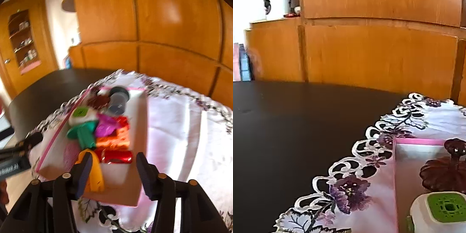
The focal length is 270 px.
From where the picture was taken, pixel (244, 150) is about 38.2 cm away.
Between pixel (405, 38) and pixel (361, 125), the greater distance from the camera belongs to pixel (405, 38).
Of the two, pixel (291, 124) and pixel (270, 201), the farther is pixel (291, 124).
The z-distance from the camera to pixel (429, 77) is 56.9 cm.
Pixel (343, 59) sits 64.3 cm from the camera.
